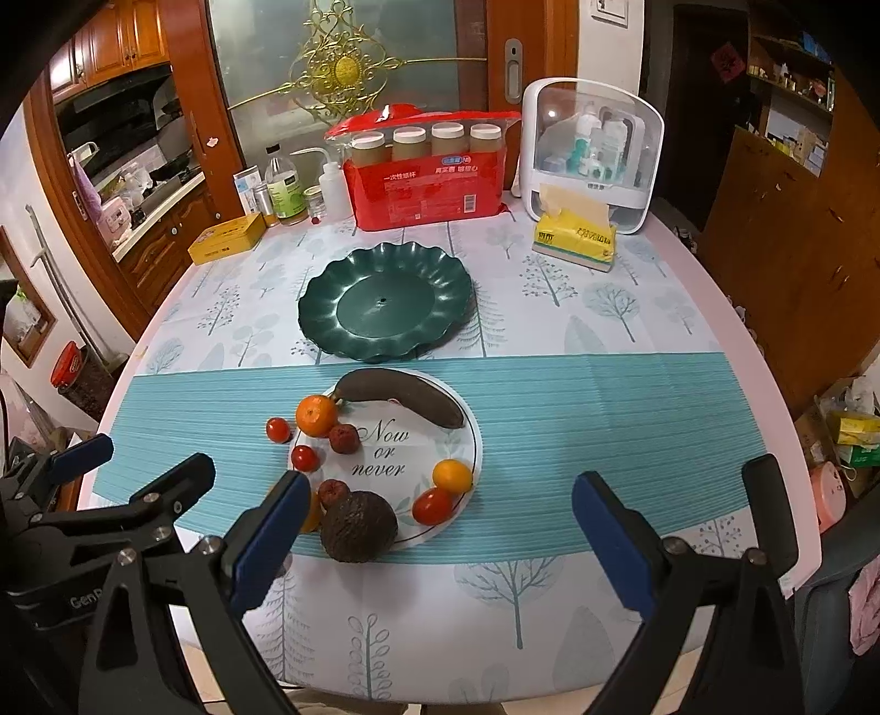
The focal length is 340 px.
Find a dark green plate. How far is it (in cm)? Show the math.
Position in the image: (383, 301)
Opposite edges: (299, 322), (470, 280)
Apparent size = √((470 − 299)² + (322 − 280)²) = 176 px
True size ≈ 23.9 cm
Depth = focal length × true size / apparent size = 340 × 23.9 / 176 = 46.2 cm
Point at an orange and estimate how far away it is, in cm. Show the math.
Position in the image: (316, 413)
Opposite edges: (316, 394), (316, 437)
Apparent size = 437 − 394 = 43 px
True size ≈ 4.4 cm
Depth = focal length × true size / apparent size = 340 × 4.4 / 43 = 34.8 cm
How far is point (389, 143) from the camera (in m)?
0.457
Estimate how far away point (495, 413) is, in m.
0.352
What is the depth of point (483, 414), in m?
0.352
